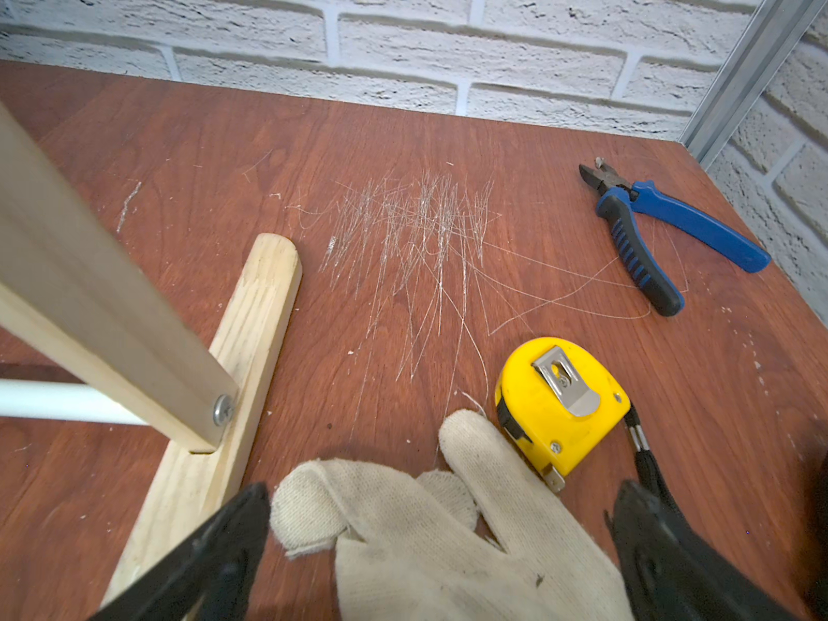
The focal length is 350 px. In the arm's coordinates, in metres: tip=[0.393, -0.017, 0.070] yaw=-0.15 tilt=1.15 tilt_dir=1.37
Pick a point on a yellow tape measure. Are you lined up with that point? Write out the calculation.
Yellow tape measure: pixel (554, 402)
Going straight down, the gripper lands at: (427, 536)
Offset right in the image ≈ 0.057 m
Offset up in the image ≈ 0.050 m
Image right, in the arm's axes = (cos(yaw), sin(yaw)) = (cos(-0.15), sin(-0.15)) = (0.989, -0.149)
Image up, in the arm's axes = (-sin(yaw), cos(yaw)) = (0.149, 0.989)
Move = offset right × image right + offset up × image up = 0.057 × (0.989, -0.149) + 0.050 × (0.149, 0.989) = (0.064, 0.041) m
New position = tip + move = (0.393, -0.017) + (0.064, 0.041) = (0.457, 0.024) m
Length of the move = √(0.064² + 0.041²) = 0.076 m
Lined up (within 0.02 m)? 0.076 ≥ 0.02, so no
